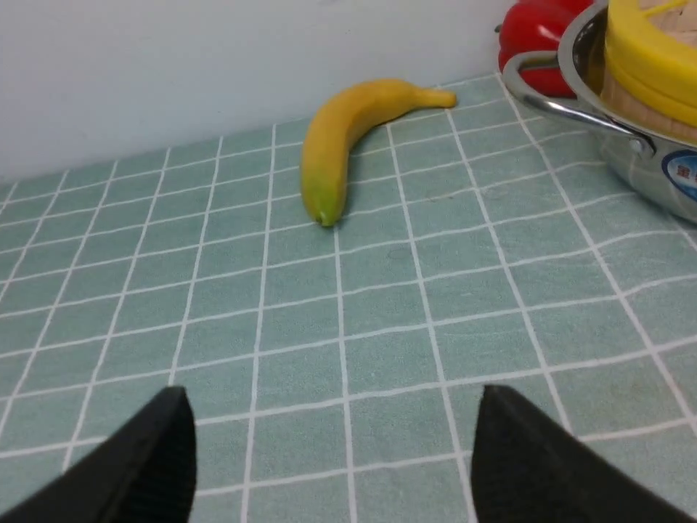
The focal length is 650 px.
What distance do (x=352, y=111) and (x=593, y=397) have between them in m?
0.28

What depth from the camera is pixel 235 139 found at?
0.56 meters

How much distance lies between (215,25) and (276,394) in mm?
324

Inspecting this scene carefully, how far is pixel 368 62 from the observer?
1.793 feet

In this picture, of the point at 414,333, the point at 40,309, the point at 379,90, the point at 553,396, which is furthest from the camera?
the point at 379,90

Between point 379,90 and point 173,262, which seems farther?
point 379,90

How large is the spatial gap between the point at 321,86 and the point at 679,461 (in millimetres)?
402

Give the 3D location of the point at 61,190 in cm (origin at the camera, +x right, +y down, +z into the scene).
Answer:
(-24.6, -6.1, 55.3)

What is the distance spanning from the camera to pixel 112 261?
457 mm

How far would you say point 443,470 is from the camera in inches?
10.90

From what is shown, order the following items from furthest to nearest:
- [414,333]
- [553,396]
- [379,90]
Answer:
[379,90], [414,333], [553,396]

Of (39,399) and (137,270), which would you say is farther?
(137,270)

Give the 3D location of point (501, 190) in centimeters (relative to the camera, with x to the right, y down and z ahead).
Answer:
(9.7, -4.5, 42.2)

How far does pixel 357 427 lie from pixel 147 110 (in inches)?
14.68

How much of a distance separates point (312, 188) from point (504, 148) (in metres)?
0.14

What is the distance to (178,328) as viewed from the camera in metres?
0.38

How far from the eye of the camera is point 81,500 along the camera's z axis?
0.08 meters

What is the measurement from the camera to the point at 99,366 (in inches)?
14.62

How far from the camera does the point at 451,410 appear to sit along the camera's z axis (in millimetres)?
299

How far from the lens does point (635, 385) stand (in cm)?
29.0

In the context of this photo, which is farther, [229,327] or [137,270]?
[137,270]

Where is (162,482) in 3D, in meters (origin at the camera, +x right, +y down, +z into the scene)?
(-0.027, 0.033, 0.096)

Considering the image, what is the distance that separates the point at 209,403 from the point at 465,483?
13.5cm
